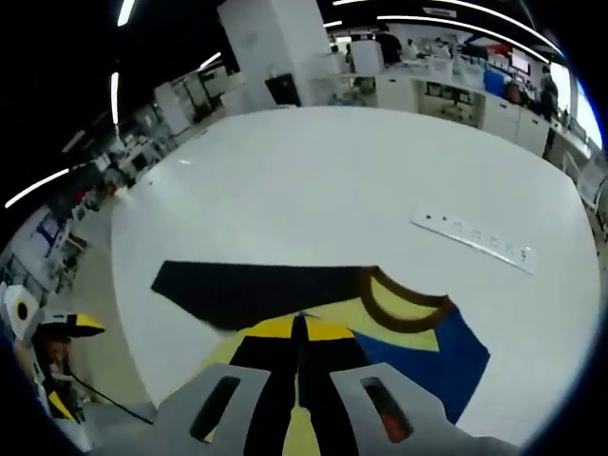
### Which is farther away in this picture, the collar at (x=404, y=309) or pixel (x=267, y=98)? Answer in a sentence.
That would be pixel (x=267, y=98).

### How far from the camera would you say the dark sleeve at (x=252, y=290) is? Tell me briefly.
Looks like 0.315 meters.

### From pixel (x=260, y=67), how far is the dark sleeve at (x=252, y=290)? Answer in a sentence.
The distance is about 3.015 meters.

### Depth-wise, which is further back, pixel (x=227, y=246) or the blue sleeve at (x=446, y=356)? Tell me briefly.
Looks like pixel (x=227, y=246).

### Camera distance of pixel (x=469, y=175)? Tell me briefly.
Close to 0.350 meters.

